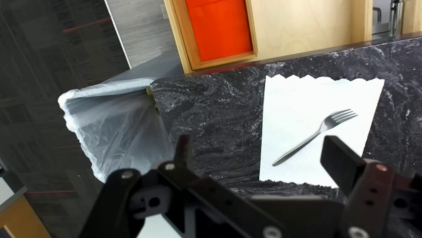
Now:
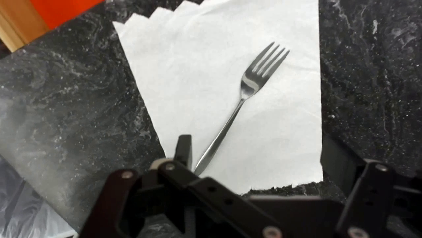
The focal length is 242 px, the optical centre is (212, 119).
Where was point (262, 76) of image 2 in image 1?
[336, 121]
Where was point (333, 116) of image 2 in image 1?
[369, 153]
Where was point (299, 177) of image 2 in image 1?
hidden
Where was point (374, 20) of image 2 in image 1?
[408, 109]
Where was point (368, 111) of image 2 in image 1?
[391, 155]
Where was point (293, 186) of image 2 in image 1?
[332, 187]
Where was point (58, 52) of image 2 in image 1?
[227, 81]
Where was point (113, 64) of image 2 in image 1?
[255, 94]
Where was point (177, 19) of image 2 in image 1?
[300, 82]
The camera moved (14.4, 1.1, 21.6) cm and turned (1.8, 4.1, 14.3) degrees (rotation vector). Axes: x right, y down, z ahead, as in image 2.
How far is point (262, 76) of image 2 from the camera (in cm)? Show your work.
In image 1: (336, 121)
Lens distortion: small
Without the rotation = (336, 121) rotated by (-1.8, -4.1, -14.3) degrees = (313, 101)
Disparity in x = 313 - 262 = 51 px
Pixels from centre = 313 - 212 = 101 px
Depth = (focal length * move right - pixels from centre * move ahead) / disparity = (242 * 14.4 - 101 * 21.6) / 51 = (3484.8 - 2181.6) / 51 = 1303.2 / 51 = 25.6 cm
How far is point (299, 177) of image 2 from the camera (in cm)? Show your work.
In image 1: hidden, so can't triangulate
Depth: about 32.0 cm
